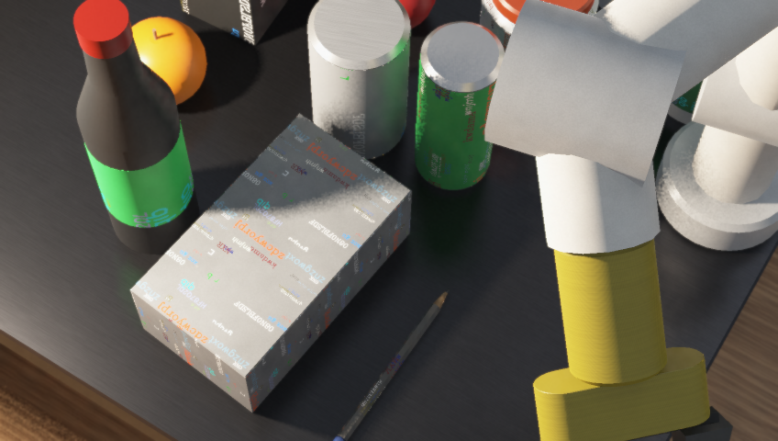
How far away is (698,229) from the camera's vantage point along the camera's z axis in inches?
38.23

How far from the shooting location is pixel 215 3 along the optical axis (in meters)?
1.040

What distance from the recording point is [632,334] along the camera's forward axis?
68.0cm

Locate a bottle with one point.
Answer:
(132, 134)

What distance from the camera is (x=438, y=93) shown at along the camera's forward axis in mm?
902

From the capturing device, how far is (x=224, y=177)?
101.0 cm

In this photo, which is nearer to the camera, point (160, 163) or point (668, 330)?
point (160, 163)

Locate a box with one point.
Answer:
(273, 261)

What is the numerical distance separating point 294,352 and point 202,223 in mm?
102

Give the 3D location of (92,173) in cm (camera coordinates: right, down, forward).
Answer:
(-20.8, -3.3, 101.0)

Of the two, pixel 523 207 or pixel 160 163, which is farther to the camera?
pixel 523 207

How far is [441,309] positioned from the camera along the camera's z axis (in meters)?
0.966

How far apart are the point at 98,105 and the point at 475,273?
0.286 m

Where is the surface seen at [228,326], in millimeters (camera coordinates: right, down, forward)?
(-99, 65, 891)

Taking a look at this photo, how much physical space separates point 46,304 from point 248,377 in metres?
0.171

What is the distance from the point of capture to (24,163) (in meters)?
1.013

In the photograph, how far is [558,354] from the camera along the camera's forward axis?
95.2 centimetres

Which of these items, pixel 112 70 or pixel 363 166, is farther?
pixel 363 166

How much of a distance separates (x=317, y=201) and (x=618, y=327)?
303 mm
